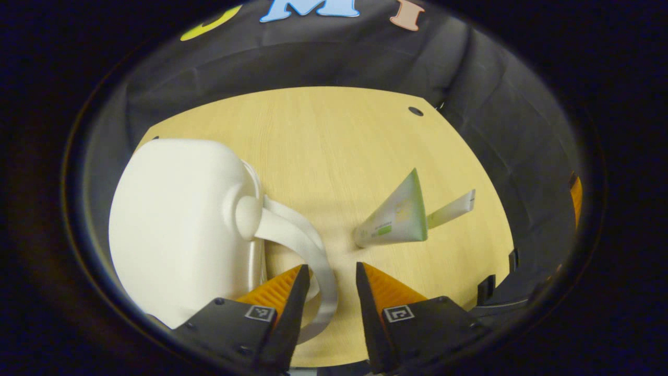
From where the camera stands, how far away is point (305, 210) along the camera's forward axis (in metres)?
0.254

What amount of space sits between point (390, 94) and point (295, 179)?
1.737ft

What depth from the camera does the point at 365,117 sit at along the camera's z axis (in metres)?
0.400

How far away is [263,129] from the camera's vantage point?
34.3cm

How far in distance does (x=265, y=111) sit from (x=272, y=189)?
0.281m

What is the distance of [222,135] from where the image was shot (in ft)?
1.067

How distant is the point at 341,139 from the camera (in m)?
0.347

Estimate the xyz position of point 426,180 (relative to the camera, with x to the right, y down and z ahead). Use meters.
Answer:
(0.200, -0.027, 0.320)

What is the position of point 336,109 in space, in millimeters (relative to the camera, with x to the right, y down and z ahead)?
(8, -256, 406)

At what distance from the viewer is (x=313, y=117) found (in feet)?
1.237

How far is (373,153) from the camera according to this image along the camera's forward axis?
0.338m

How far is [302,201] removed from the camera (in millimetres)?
261

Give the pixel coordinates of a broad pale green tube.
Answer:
(396, 219)

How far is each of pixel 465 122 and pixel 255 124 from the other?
92.7 centimetres

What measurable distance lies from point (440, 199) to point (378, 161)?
6.42 inches

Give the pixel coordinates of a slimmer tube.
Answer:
(452, 209)

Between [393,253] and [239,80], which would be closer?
[393,253]

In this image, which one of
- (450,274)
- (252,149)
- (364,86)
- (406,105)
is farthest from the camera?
(364,86)

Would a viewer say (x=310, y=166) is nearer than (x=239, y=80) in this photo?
Yes

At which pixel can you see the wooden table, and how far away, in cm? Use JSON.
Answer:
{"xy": [323, 136], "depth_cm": 34.7}

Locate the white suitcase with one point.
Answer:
[178, 219]
